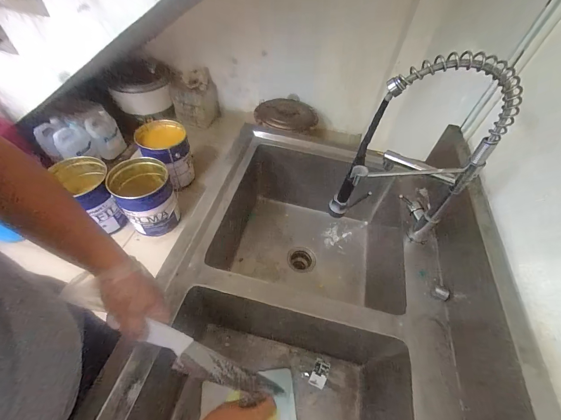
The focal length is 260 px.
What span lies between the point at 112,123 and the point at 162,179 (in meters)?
0.71

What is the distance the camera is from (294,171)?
1037 millimetres

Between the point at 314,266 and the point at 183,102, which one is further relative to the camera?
the point at 183,102

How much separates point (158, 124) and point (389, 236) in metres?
1.58

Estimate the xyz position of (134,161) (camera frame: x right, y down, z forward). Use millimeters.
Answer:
(-819, -269, 1470)

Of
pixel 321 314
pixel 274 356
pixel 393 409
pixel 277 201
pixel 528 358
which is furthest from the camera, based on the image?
pixel 277 201

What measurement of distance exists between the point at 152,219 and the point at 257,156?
813 millimetres

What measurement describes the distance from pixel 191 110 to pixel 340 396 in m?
2.19

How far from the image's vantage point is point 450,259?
67.1cm

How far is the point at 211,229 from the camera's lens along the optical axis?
728 mm

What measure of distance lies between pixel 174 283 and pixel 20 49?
1.37m

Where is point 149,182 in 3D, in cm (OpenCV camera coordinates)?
(-77.0, -15.9, 154.6)

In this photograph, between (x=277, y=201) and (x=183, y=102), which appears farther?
(x=183, y=102)

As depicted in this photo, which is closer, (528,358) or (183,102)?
(528,358)

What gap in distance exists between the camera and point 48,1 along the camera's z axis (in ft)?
3.23

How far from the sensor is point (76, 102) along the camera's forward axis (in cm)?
163.6

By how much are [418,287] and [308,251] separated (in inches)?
17.98

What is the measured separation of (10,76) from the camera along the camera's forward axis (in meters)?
1.28

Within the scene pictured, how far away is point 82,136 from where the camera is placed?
1.69 metres

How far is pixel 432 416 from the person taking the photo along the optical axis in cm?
48.5

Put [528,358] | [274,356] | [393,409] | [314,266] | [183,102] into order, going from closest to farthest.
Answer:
[528,358] < [393,409] < [274,356] < [314,266] < [183,102]

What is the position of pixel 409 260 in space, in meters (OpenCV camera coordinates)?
(0.341, 0.133, 0.697)

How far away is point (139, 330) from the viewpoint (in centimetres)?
37.9
